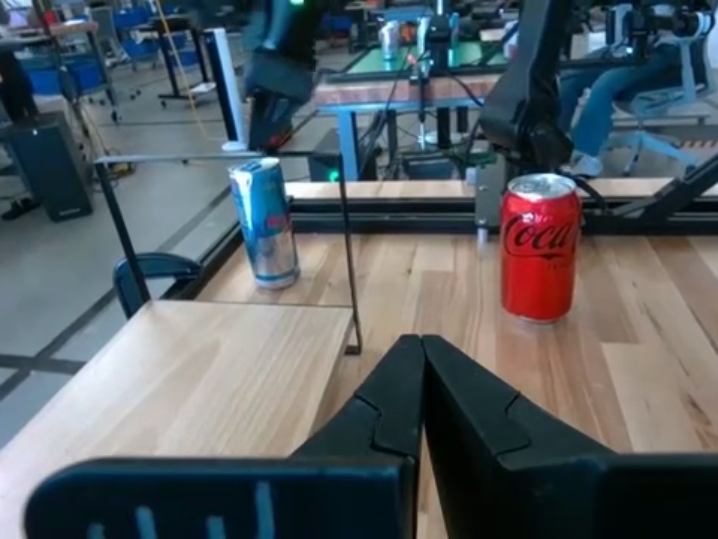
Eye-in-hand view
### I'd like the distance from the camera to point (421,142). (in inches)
113.1 inches

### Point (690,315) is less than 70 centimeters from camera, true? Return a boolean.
True

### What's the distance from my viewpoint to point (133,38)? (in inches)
204.4 inches

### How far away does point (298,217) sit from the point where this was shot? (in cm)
65.9 centimeters

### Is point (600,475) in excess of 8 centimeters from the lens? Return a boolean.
False

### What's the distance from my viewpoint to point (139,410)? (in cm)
33.2 centimeters

